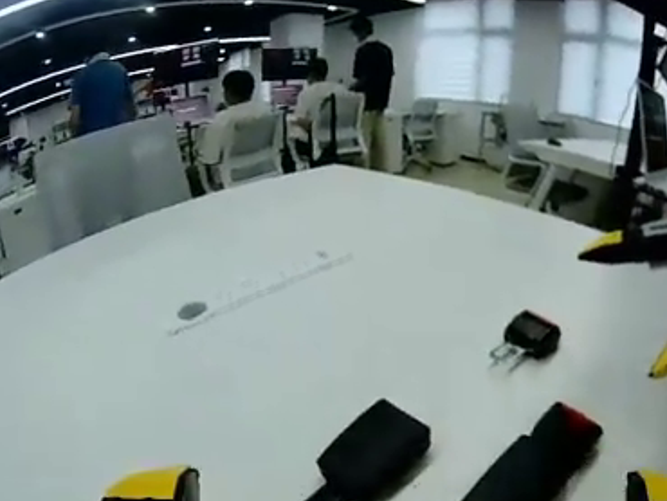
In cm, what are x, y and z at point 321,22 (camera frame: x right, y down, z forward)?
(-35.0, -364.6, 536.8)

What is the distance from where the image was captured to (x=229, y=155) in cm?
224.6

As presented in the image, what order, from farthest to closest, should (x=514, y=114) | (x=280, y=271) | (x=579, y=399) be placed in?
(x=514, y=114) → (x=280, y=271) → (x=579, y=399)

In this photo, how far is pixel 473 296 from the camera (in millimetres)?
445

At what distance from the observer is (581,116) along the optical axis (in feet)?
10.337

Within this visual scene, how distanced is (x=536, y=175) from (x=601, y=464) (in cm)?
206.2

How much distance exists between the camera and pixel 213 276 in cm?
54.9

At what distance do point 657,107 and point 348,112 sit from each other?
8.355 ft

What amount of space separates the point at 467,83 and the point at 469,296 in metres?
4.385

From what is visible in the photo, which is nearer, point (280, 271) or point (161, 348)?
point (161, 348)

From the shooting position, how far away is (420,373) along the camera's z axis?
1.089 ft

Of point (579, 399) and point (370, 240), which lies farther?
point (370, 240)

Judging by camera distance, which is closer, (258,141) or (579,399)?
(579,399)

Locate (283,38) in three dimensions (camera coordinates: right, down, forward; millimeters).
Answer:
(-905, -3295, 5313)

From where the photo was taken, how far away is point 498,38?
11.864 ft

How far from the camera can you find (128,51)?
468.2 cm

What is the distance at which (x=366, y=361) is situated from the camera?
35.6 cm

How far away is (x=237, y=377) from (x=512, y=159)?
207.1cm

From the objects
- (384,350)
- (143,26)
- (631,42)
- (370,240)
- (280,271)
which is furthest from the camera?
(143,26)

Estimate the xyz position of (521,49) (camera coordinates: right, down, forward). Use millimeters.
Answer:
(1940, -2300, 3441)

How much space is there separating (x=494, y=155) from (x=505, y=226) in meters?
3.793

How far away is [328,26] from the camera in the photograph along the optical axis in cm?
548.9

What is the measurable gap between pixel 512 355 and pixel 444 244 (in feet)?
0.942
